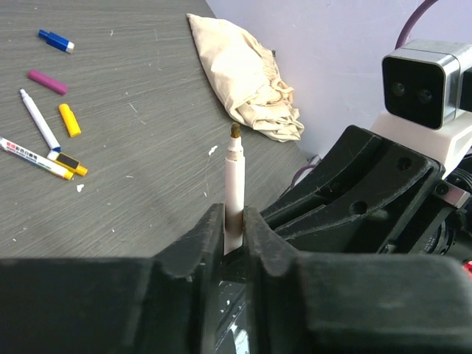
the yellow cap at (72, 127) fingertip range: 28.9 cm
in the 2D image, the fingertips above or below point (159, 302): above
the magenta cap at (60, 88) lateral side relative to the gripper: left
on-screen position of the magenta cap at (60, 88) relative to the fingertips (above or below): above
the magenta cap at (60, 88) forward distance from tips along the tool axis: 22.8 cm
